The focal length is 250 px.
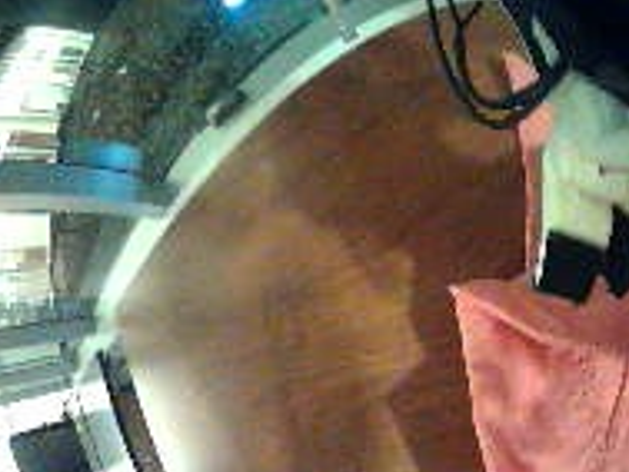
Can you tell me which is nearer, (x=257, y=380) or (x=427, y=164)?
(x=427, y=164)

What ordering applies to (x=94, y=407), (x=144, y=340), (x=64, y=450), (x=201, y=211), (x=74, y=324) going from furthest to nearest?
(x=64, y=450), (x=74, y=324), (x=94, y=407), (x=144, y=340), (x=201, y=211)

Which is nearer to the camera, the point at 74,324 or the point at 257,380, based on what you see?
the point at 257,380

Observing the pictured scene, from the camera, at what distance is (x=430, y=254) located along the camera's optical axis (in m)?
0.153

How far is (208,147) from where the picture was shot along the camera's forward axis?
2.483ft

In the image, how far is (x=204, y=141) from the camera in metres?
0.770

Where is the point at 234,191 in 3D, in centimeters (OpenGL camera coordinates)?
(-7.5, 4.7, -24.4)

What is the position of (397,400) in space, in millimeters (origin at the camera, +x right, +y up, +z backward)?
(61, -103, -139)

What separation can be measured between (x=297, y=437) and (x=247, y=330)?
4.23 inches

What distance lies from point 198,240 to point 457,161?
24.6 cm

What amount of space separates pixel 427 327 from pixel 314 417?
11.3 cm

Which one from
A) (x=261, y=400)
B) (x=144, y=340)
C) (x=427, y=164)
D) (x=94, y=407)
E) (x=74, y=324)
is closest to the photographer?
(x=427, y=164)

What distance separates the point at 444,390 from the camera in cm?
12.9

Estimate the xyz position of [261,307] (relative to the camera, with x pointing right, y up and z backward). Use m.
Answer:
(-0.045, -0.060, -0.205)

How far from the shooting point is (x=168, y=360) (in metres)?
0.267

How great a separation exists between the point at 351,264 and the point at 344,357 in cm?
6.6

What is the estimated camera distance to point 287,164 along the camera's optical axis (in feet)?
0.713

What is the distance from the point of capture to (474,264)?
5.52 inches

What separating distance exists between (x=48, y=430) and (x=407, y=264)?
195.69 inches

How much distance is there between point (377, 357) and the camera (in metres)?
0.153

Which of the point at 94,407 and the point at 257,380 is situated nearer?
the point at 257,380

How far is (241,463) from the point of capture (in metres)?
0.182

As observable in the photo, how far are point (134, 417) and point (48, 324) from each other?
158.2cm
